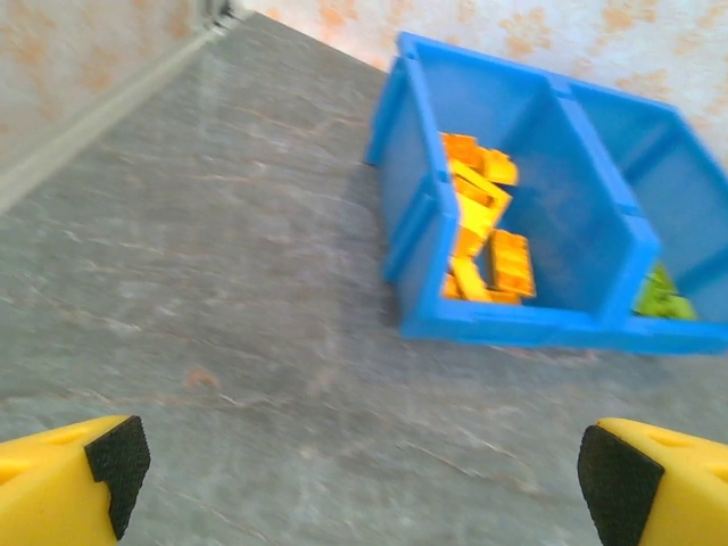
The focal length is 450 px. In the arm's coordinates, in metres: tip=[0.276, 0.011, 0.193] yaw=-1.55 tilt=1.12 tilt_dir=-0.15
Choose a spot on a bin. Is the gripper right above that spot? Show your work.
Bin: at (512, 323)
Going straight down, the gripper lands at: (252, 537)
Gap right in the picture ≈ 0.152 m
Gap up in the picture ≈ 0.128 m
Picture right, in the arm's axes = (cos(yaw), sin(yaw)) = (cos(-1.55), sin(-1.55)) = (0.021, -1.000)
Picture up, in the arm's axes = (-sin(yaw), cos(yaw)) = (1.000, 0.021)
Move = gap right × picture right + gap up × picture up = 0.152 × (0.021, -1.000) + 0.128 × (1.000, 0.021) = (0.131, -0.149) m
Target = tip + move = (0.276, 0.011) + (0.131, -0.149) = (0.407, -0.138) m
Distance to move = √(0.131² + (-0.149)²) = 0.198 m
Lined up (within 0.02 m)? 0.198 ≥ 0.02, so no
